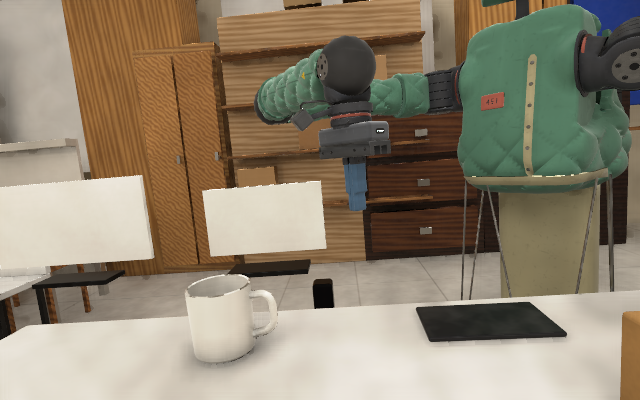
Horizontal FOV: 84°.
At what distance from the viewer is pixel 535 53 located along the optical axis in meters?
0.888

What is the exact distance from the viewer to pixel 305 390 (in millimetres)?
407

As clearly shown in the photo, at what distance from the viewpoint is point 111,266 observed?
3642 millimetres

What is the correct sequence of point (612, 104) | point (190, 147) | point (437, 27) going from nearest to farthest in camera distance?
1. point (612, 104)
2. point (190, 147)
3. point (437, 27)

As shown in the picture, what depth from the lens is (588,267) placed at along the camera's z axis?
3.469 ft

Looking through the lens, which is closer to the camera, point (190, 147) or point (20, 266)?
point (20, 266)

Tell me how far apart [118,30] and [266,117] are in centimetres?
325.1

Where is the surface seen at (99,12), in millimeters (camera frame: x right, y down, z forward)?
(-2060, -1752, 3310)

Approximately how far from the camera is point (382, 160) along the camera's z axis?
131.77 inches

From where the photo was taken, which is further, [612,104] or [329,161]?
[329,161]

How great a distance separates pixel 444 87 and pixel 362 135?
71.1 cm

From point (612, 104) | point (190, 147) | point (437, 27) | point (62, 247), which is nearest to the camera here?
point (612, 104)

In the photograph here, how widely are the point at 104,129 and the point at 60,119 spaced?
1.049m

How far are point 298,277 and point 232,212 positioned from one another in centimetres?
223.3

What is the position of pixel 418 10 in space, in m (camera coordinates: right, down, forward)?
(0.877, -1.687, 3.155)

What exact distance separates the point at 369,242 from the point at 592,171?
262.1 cm

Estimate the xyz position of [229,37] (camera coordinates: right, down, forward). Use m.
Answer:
(-0.837, -1.502, 3.275)

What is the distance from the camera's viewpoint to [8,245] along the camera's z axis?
1.122 metres

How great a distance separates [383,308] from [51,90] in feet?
15.838

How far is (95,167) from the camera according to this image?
351.1 cm

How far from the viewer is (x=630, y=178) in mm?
3961

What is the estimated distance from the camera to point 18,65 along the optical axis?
3.973 meters
